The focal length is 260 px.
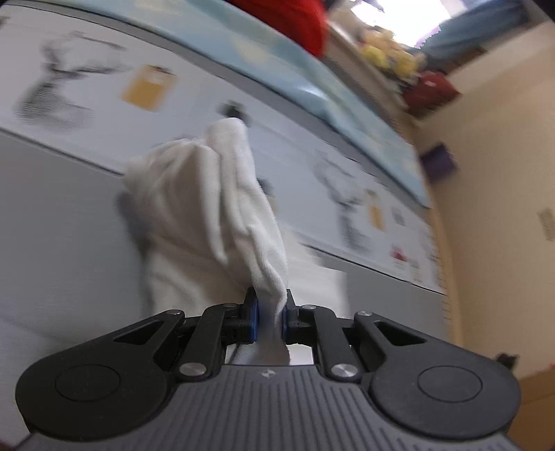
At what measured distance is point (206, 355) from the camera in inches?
2.64

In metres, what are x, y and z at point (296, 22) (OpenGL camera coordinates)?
(0.075, 0.608, -0.568)

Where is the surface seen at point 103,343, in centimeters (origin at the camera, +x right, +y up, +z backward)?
(-5.1, -3.4, -6.3)

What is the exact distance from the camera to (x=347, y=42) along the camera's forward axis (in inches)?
40.08

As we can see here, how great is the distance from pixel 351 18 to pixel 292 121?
1.678 m

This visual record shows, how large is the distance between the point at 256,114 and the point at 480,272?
140.8 cm

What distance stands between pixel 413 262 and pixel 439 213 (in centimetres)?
87.8

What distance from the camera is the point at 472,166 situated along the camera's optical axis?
1.230 metres

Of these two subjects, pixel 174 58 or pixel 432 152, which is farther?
pixel 432 152

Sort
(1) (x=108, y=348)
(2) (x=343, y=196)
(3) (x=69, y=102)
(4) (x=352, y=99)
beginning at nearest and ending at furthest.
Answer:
(1) (x=108, y=348), (3) (x=69, y=102), (2) (x=343, y=196), (4) (x=352, y=99)

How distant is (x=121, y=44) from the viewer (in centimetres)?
33.1

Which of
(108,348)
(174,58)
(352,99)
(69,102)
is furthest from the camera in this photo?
(352,99)

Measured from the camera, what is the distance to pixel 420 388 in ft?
0.157

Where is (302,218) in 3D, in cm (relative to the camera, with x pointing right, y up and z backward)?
(5.7, 2.5, -46.7)

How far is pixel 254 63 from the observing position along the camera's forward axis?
54.6 cm

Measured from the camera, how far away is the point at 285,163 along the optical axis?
500mm

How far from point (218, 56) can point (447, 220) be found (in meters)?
1.496

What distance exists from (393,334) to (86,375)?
3.91 inches

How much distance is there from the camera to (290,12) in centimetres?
53.8

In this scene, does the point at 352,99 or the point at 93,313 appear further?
the point at 352,99

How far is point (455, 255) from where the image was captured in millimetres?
1233

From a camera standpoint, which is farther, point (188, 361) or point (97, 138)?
point (97, 138)

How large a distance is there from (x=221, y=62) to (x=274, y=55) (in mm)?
212
